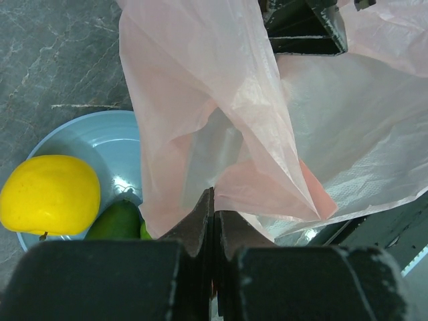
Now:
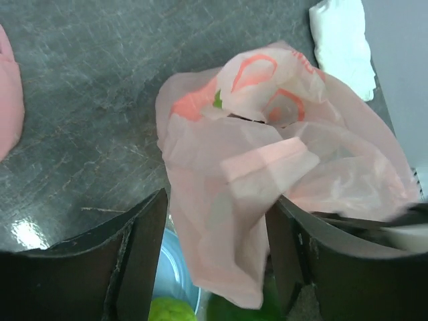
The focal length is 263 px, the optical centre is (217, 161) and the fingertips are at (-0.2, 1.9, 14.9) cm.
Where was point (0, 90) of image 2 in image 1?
out of view
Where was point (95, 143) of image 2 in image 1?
[45, 22]
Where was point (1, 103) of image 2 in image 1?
out of view
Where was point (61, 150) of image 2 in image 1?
[6, 37]
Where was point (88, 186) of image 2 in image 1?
[52, 78]
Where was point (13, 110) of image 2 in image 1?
out of view
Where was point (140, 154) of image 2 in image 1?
[109, 30]
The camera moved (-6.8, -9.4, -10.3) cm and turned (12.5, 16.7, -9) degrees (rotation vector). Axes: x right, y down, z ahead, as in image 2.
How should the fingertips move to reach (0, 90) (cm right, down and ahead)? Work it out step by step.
In image 1: out of view, so can't triangulate
Depth ≈ 26.3 cm
Right of the camera ≈ -22.1 cm
Down from the camera ≈ -7.2 cm
From the fingertips = (right, down, depth) − fingertips = (-22.1, -7.2, 26.3) − (-0.2, 1.9, 14.9) = (-21.9, -9.1, 11.4) cm
Would closing now pinch that exact spot? no
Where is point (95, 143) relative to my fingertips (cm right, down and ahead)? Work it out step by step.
In image 1: (45, 22)
Lens distortion: small
With the camera's turn undone = (45, 22) rotated by (-12.5, -16.7, 9) degrees = (-37, 30)
Parallax in x = -37 − 95 = -132 px
Pixels from centre = -37 − 217 = -254 px
Depth = (focal length × move right − pixels from centre × move ahead) ÷ parallax = (263 × (-6.8) − (-254) × (-10.3)) ÷ (-132) = (-1788.4 − 2616.2) ÷ (-132) = -4404.6 ÷ (-132) = 33.4 cm
Right of the camera ≈ -15.7 cm
Down from the camera ≈ -2.3 cm
From the fingertips = (right, down, depth) − fingertips = (-15.7, -2.3, 33.4) − (-0.2, 1.9, 14.9) = (-15.5, -4.2, 18.5) cm
Would closing now pinch that exact spot? no
